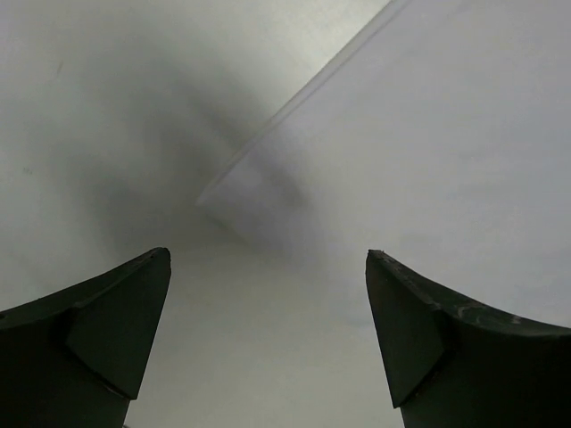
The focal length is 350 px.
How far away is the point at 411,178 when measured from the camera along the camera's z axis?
21.5 cm

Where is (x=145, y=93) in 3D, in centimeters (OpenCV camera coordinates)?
(-7.3, -6.8, 19.0)

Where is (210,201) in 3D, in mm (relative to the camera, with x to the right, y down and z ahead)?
(-42, -10, 215)

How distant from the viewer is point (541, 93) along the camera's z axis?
0.648 feet

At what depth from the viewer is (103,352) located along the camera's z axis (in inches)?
3.74

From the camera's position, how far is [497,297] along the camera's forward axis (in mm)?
252

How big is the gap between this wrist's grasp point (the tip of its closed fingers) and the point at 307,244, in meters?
0.084

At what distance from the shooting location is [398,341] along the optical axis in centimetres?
10.8

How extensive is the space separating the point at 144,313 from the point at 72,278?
14.3 cm

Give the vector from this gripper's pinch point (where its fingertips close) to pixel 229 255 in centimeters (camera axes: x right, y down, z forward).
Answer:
(-2.7, 0.8, 8.1)

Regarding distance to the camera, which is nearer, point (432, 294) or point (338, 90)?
point (432, 294)

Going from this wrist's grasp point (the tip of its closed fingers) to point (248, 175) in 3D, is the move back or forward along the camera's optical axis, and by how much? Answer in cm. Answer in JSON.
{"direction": "forward", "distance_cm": 6.1}

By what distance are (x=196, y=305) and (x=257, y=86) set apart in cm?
15.1

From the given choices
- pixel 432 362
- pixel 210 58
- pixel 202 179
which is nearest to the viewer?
pixel 432 362

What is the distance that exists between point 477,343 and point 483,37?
7.28 inches

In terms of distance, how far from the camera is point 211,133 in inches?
7.87

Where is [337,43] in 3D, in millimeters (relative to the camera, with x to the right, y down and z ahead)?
(31, -92, 184)

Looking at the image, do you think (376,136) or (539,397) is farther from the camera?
(376,136)

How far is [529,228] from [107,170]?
27.2 centimetres

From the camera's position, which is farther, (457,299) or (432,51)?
(432,51)

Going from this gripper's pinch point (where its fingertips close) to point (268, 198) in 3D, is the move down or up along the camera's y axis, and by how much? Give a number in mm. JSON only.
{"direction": "up", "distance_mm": 28}

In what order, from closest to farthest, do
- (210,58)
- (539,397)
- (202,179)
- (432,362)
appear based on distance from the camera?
1. (539,397)
2. (432,362)
3. (210,58)
4. (202,179)

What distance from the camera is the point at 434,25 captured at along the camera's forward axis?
18.2 centimetres

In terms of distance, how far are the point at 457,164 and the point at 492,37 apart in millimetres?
70

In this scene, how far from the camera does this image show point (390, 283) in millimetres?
115

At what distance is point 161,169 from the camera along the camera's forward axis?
8.14 inches

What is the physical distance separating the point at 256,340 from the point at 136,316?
6.16 inches
